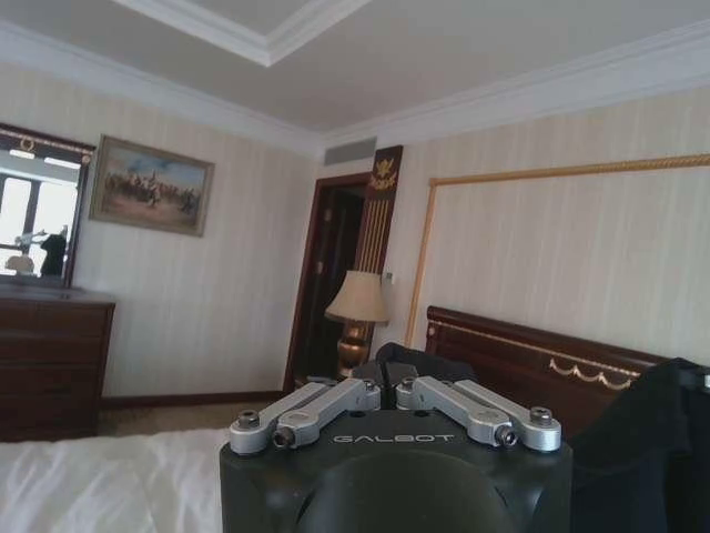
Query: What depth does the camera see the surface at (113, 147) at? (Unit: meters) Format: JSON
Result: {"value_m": 3.05}
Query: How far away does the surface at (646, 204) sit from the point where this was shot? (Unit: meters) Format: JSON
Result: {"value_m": 1.79}
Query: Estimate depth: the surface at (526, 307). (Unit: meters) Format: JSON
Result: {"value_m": 2.16}
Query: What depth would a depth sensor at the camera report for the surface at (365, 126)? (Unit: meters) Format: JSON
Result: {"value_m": 3.43}
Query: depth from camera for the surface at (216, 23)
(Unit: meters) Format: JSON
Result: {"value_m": 2.44}
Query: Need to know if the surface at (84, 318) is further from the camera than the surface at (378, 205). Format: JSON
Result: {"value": false}
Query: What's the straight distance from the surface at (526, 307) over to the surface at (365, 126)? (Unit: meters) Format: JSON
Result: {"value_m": 1.99}
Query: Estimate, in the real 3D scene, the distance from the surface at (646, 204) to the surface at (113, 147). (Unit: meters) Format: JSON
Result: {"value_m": 3.22}
